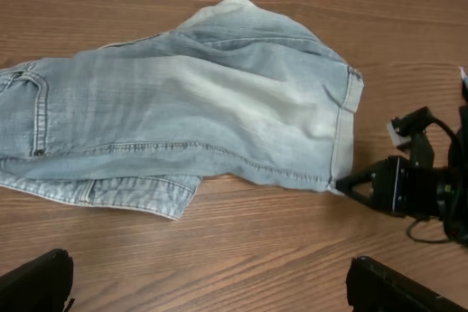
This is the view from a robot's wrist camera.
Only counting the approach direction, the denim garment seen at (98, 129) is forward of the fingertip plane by 22.1 centimeters.
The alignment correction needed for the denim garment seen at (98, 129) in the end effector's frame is 12.0 centimeters left and 3.1 centimeters down.
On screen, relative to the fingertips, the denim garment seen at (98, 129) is higher.
